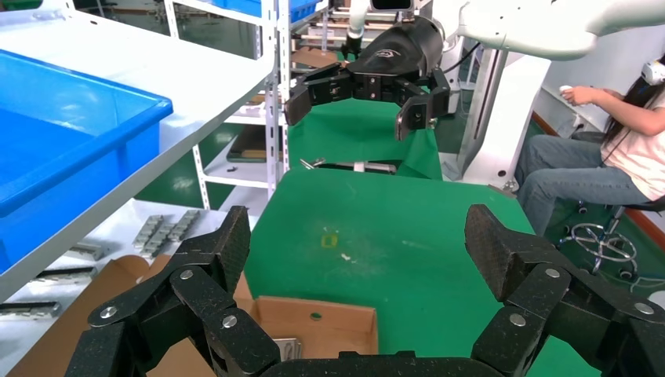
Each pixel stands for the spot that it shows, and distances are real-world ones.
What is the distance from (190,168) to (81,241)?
1.719 m

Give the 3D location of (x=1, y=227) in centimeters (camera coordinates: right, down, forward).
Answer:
(-21.8, 2.3, 22.2)

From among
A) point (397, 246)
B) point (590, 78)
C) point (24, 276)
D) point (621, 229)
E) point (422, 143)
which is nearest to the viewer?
point (24, 276)

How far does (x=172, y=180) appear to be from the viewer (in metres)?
2.301

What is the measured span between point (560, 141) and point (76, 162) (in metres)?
2.149

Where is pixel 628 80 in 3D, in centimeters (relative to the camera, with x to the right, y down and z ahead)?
(202.3, -76.9, 231.8)

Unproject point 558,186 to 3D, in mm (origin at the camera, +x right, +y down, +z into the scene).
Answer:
(1007, -28, 1513)

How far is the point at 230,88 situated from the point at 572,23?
0.552 meters

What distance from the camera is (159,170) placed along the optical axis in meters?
0.384

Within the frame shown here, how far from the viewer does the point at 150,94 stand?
0.368 metres

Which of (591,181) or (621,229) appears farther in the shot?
(621,229)

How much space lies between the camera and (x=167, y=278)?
4.29 inches

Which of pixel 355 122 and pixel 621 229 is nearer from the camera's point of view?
pixel 355 122

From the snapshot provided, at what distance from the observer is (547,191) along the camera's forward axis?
1.533m

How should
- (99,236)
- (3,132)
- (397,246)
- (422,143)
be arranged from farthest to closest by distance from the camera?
(422,143)
(99,236)
(397,246)
(3,132)

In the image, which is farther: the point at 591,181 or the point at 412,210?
the point at 591,181

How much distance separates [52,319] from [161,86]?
0.461 m

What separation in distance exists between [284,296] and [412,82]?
39.4 cm

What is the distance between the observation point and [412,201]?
808mm

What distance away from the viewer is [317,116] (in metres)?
1.341

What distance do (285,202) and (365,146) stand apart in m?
0.696

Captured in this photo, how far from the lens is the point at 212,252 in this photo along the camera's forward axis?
0.122 metres

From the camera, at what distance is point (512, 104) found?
169.6 centimetres
